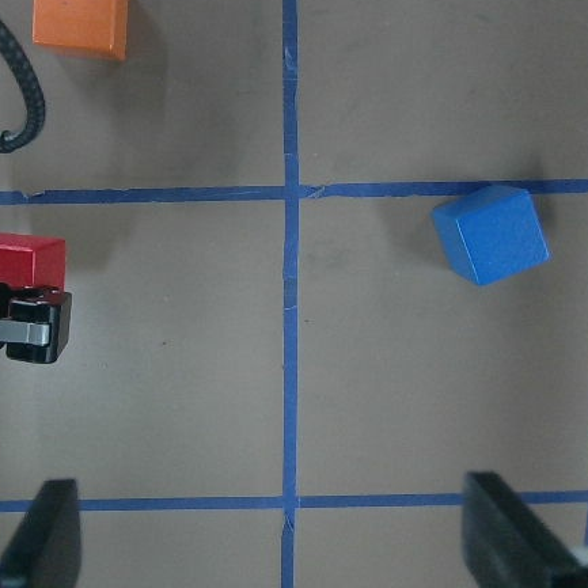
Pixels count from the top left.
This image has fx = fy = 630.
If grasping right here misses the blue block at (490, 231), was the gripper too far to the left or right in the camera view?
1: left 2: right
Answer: 1
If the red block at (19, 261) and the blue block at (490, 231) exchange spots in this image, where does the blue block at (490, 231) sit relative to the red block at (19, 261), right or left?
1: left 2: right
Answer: 1
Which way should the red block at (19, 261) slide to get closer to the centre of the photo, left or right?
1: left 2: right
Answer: 2
